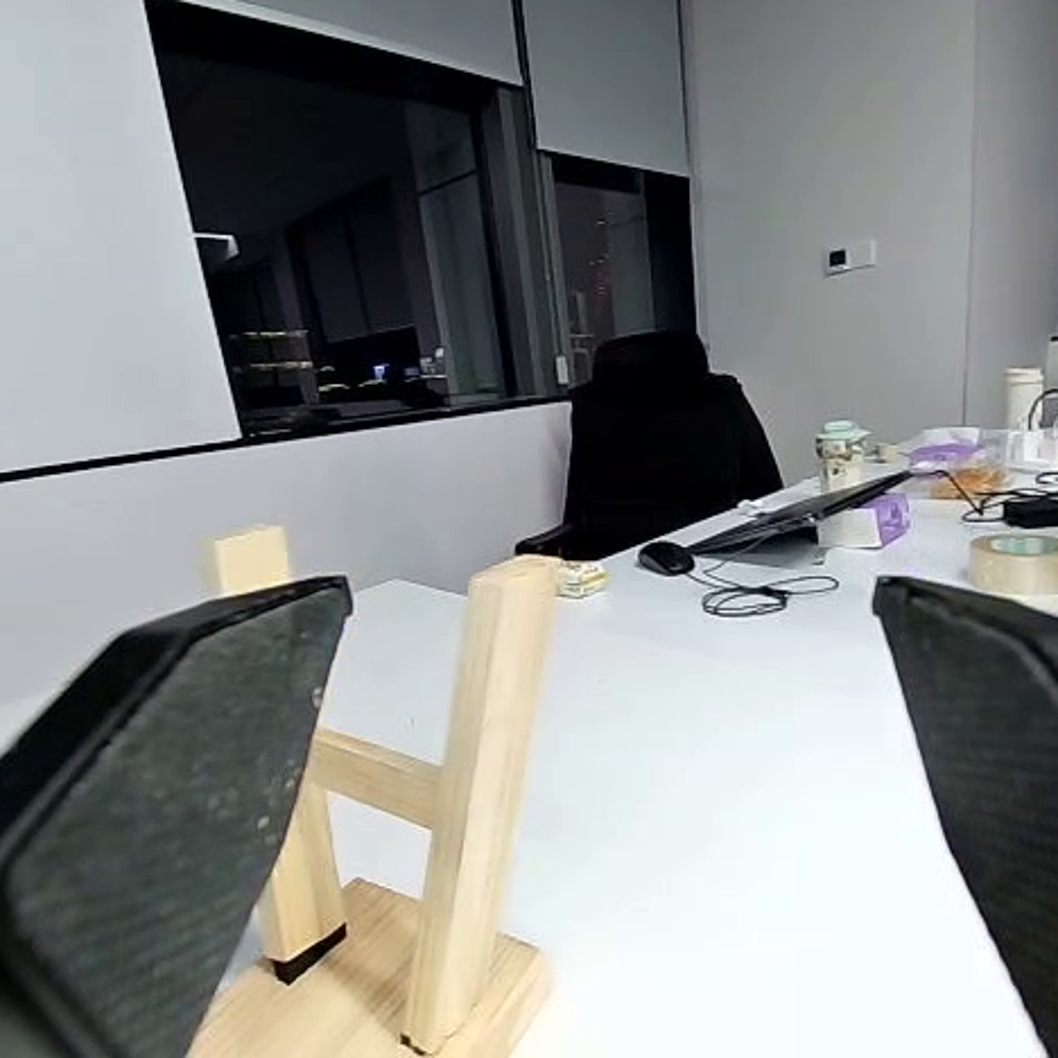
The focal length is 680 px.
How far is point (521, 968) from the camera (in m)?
0.323
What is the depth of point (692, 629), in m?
0.767
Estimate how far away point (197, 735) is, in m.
0.067
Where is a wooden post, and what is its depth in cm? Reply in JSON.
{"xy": [509, 595], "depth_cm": 24.1}
